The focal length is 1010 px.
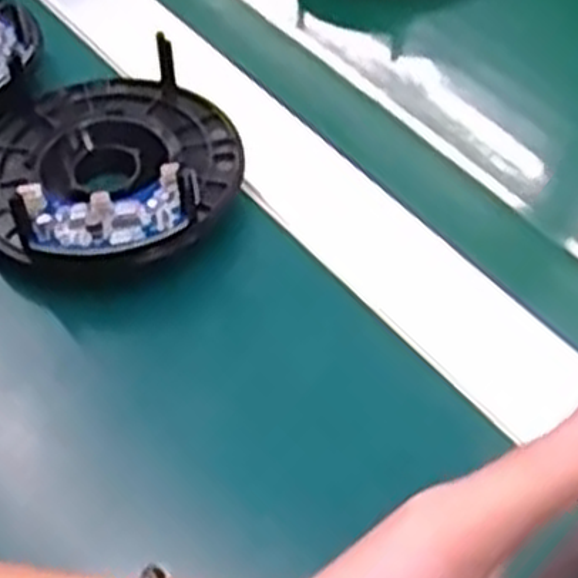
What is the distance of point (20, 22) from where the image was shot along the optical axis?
41.4cm

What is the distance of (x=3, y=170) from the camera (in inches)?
15.03

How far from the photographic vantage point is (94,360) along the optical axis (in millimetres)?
352

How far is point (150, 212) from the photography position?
35.1 centimetres

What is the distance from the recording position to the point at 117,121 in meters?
0.396

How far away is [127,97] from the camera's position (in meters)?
0.409

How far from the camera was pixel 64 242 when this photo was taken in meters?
0.346
